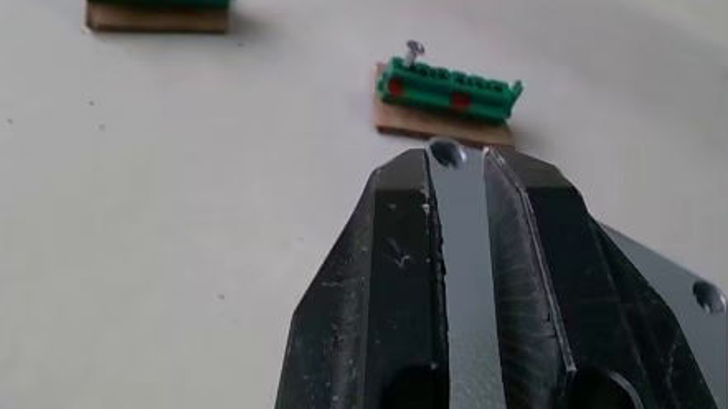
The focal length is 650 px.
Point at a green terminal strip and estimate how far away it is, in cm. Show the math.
Position in the image: (420, 86)
Edge pixels: (378, 78), (512, 103)
Size in pixels = √((512 - 378)² + (103 - 78)²) = 136 px
Actual size ≈ 4.7 cm
Distance = focal length · actual size / size in pixels = 650 · 4.7 / 136 = 22.5 cm
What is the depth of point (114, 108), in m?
0.190
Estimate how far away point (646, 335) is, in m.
0.064
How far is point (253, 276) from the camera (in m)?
0.167
